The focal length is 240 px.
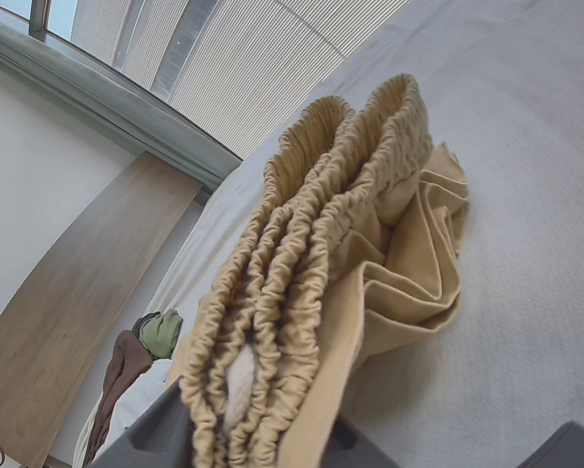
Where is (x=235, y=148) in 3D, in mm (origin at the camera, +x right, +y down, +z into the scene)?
(-289, -459, 1206)

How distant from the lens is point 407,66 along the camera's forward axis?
0.283 metres

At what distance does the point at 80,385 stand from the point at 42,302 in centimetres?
33.8

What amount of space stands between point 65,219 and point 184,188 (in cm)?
62.3

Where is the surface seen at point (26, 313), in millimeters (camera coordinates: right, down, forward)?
(-917, 285, 483)

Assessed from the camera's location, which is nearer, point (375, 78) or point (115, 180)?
point (375, 78)

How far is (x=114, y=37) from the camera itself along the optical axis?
79.4 centimetres

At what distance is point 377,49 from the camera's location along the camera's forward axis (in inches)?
18.07

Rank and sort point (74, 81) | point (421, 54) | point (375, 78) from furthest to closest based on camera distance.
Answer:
1. point (74, 81)
2. point (375, 78)
3. point (421, 54)

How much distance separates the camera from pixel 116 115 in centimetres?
92.7

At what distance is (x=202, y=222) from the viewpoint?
0.953 m

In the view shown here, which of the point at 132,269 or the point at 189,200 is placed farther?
the point at 189,200

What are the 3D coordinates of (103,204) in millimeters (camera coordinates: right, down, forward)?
(-838, -143, 854)

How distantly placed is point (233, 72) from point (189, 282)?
0.949 m

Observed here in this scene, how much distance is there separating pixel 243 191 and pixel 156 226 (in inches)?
23.55

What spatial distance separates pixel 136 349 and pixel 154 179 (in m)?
0.982

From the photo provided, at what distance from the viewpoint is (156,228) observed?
0.976m

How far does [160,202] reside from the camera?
1050 millimetres

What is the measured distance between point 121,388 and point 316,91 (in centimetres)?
94.0

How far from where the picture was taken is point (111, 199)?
34.99 inches

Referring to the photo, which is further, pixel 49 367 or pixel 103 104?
pixel 103 104

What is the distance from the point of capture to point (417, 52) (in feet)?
0.918

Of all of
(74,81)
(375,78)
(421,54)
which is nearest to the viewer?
(421,54)
